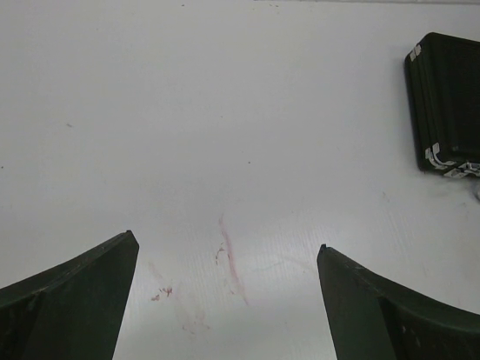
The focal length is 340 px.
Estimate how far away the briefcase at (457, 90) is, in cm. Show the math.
Physical size ≈ 21.4 cm
Endpoints: (457, 37), (457, 177)
Size in the image = 177 − 37 = 140 px
Distance from the camera = focal length × physical size / size in the image = 340 × 21.4 / 140 = 52.0 cm
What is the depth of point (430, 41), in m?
0.50
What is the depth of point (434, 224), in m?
0.48
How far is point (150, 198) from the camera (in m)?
0.41
